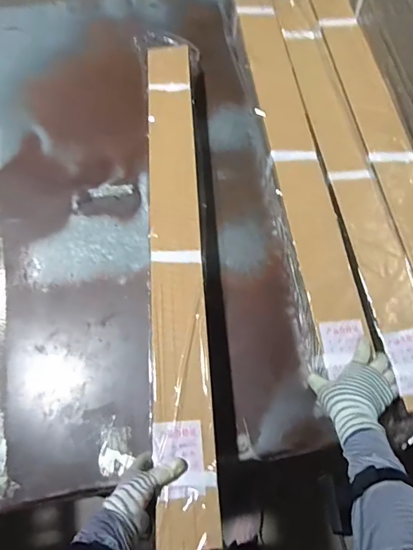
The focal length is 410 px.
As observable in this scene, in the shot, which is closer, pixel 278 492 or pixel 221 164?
pixel 221 164

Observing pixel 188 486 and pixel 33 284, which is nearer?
pixel 188 486

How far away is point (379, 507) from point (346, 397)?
0.178 m

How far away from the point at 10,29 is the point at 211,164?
678 mm

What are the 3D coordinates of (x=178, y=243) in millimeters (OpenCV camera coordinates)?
(-55, -62, 818)

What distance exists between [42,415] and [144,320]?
24.5cm

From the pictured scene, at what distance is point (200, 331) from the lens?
69.5cm

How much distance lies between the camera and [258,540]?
1265 millimetres

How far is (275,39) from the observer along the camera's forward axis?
963mm

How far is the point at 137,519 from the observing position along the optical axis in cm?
54.6

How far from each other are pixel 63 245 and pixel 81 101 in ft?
1.481

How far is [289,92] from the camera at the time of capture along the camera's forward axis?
91.0 centimetres

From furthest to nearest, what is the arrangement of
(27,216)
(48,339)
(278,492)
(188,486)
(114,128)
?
(278,492)
(114,128)
(27,216)
(48,339)
(188,486)

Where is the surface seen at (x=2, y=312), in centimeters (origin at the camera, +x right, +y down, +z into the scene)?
(-40.0, 7.4, 80.9)

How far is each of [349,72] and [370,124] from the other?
146 mm

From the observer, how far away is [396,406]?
0.666 meters

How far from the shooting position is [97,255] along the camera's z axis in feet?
2.766

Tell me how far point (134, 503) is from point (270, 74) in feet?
2.893

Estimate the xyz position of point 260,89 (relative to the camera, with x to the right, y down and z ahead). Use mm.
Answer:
(122, -415, 919)

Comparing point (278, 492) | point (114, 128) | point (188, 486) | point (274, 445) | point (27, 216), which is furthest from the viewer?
point (278, 492)

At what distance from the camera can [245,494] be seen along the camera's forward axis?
48.61 inches

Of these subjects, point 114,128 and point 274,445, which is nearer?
point 274,445

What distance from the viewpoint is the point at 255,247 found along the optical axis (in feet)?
2.870
